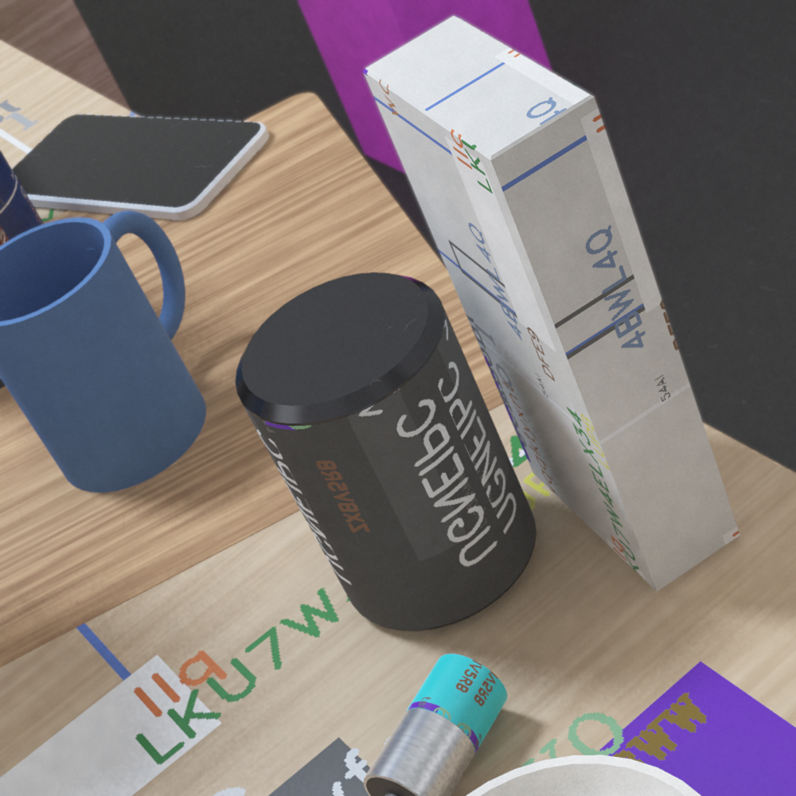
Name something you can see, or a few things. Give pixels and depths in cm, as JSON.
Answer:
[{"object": "can", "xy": [388, 450], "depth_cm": 55.9}, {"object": "mug", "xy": [97, 350], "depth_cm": 70.1}]

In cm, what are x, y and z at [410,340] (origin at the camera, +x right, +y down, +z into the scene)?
(0.4, -1.8, 55.8)

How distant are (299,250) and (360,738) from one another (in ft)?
1.01

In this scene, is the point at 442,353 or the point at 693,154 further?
the point at 693,154

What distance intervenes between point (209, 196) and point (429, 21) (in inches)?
60.39

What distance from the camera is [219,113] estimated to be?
3.03 m

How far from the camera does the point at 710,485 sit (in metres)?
0.58

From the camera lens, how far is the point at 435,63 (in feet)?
1.75

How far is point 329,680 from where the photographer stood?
61.5 cm

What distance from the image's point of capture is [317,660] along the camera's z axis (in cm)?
62.4

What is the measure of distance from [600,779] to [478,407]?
13.6 centimetres

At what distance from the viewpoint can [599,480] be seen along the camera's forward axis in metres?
0.57

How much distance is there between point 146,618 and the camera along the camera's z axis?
2.212 feet

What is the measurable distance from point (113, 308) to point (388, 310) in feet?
0.55

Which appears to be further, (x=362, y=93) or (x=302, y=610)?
(x=362, y=93)

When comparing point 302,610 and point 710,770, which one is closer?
point 710,770

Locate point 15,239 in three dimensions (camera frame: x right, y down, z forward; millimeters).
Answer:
(-162, -67, 737)

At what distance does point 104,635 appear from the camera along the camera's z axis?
0.68 m
